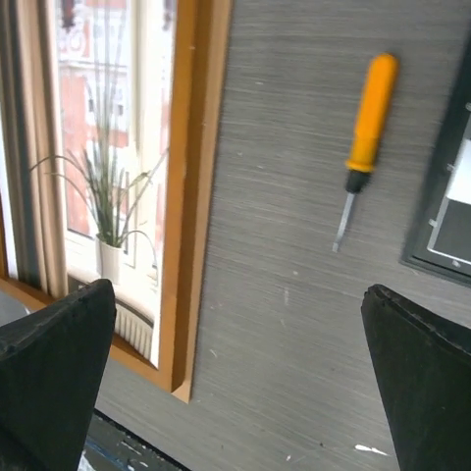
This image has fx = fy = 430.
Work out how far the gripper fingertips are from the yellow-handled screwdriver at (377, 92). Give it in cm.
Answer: 18.3 centimetres.
